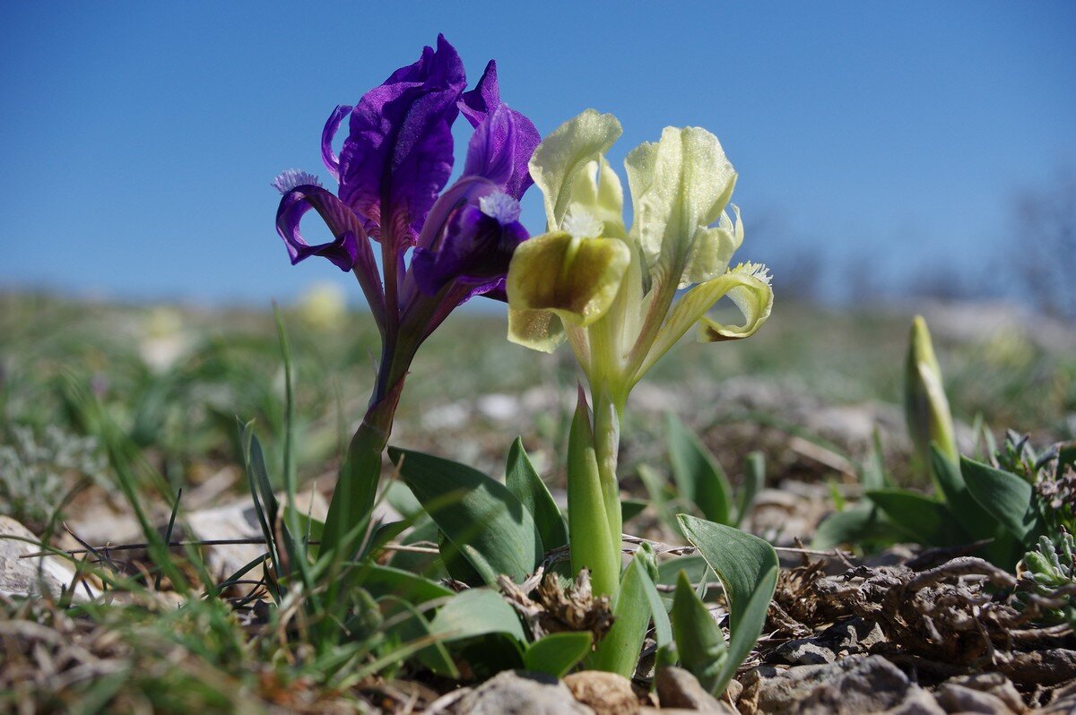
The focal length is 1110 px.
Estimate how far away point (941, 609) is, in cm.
25.1
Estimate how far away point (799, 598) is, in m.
0.282
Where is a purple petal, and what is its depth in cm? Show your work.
Pixel: (403, 143)
Edges: (372, 231), (441, 36)
Size in pixels = √((441 − 372)² + (231 − 36)²) = 207 px
Real size ≈ 4.6 cm
Depth = focal length × real size / size in pixels = 1110 × 4.6 / 207 = 24.7 cm
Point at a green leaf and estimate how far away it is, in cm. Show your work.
Pixel: (738, 582)
Edges: (723, 525), (723, 690)
Size in pixels = 690 − 525 = 165 px
Real size ≈ 3.7 cm
Depth = focal length × real size / size in pixels = 1110 × 3.7 / 165 = 24.9 cm
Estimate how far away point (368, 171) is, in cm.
24.3
